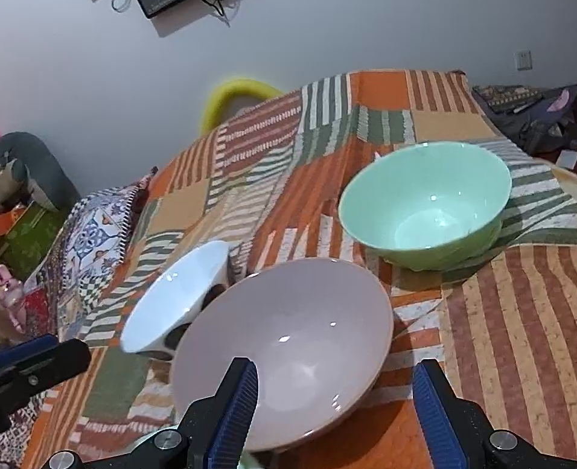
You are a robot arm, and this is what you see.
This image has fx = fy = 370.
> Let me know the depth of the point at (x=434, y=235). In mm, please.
Its depth is about 306 mm.
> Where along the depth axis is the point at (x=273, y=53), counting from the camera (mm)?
Somewhere near 1351 mm.
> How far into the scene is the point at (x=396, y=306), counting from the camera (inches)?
10.5 in.
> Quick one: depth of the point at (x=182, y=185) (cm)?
About 76.3 cm.
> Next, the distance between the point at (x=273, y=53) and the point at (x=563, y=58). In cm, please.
About 135.0 cm apart.
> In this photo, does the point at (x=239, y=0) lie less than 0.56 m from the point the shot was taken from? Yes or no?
No.
